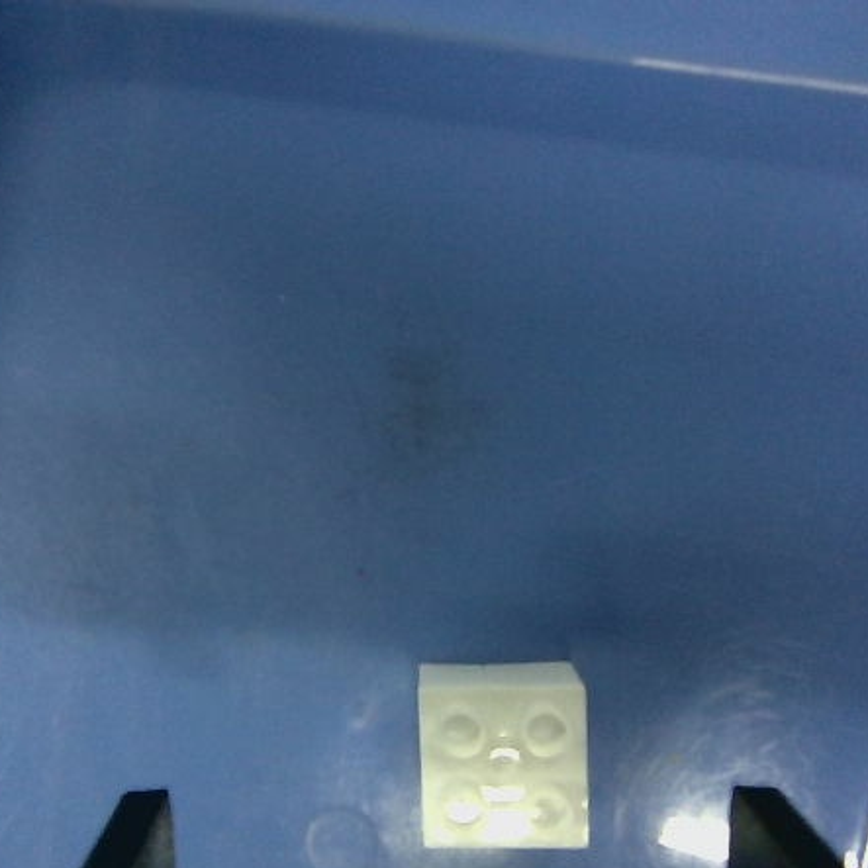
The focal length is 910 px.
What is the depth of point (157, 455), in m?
0.195
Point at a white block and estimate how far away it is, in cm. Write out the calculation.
Location: (502, 725)
Edge pixels: (422, 755), (586, 755)
Apparent size = 586 - 422 = 164 px
Actual size ≈ 3.1 cm
Distance = focal length × actual size / apparent size = 910 × 3.1 / 164 = 17.2 cm
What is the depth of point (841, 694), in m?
0.187
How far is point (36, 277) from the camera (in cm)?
19.5
